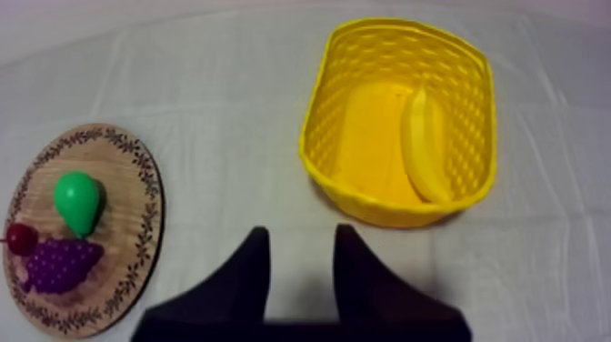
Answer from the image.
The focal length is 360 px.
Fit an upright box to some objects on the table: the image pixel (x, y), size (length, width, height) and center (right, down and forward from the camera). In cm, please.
yellow basket: [349, 141]; [22.2, 18.3, 10.7]; [10.0, -4.8, 36.2] cm

